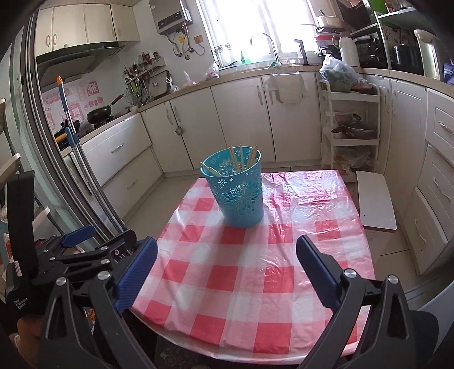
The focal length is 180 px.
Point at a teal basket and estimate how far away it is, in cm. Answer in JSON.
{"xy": [237, 192], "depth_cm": 33.3}
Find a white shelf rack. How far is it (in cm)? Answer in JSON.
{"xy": [328, 96], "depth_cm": 72.8}
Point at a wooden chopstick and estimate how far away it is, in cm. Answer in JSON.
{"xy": [207, 168], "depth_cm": 37.7}
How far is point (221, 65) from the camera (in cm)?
144.5
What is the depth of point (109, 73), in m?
1.382
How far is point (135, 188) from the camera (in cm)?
137.2
